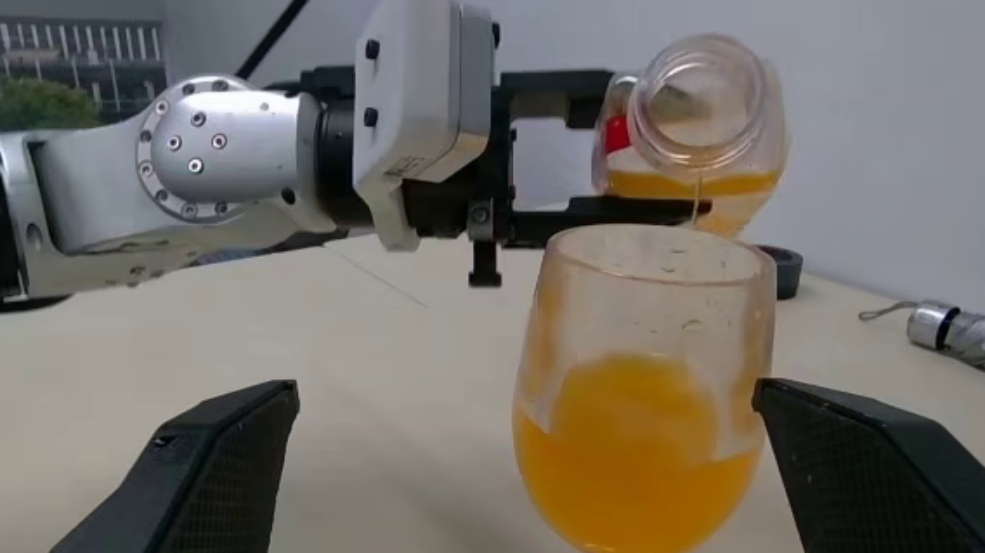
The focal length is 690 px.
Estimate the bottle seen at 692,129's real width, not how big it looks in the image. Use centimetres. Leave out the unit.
5.8

